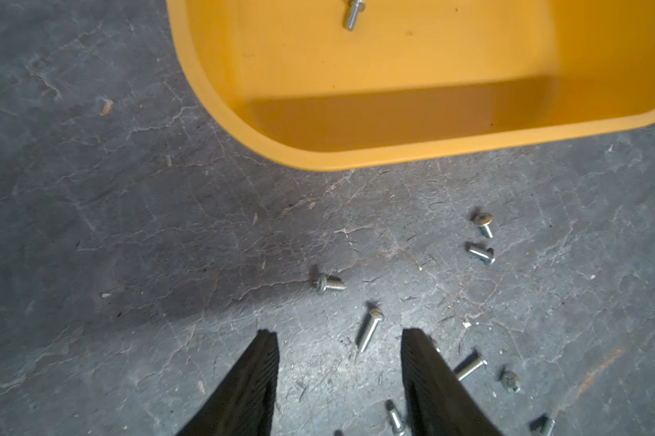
<question>Would the gripper have to move left or right to meet the short screw at [483, 218]?</question>
<answer>right</answer>
<question>How far away does the short screw at [483, 218] sit from the point where this was shot, in mm? Just the number.</question>
<answer>172</answer>
